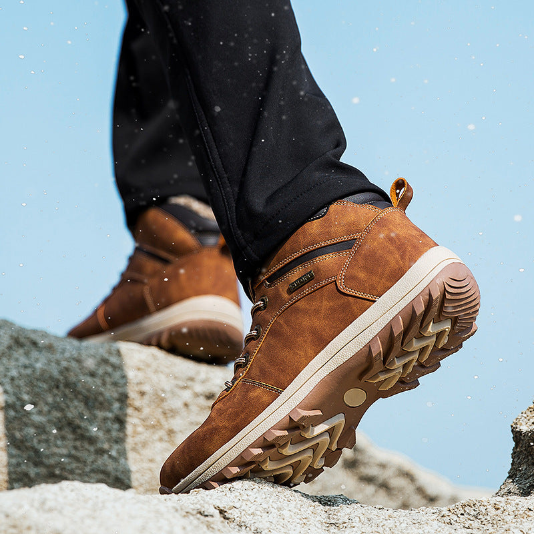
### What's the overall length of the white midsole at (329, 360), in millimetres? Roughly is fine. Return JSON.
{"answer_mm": 274}

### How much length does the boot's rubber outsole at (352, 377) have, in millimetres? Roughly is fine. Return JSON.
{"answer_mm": 280}

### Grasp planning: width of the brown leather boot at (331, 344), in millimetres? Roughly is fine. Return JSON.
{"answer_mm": 132}

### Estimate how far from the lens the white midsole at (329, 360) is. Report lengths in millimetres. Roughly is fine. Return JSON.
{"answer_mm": 685}

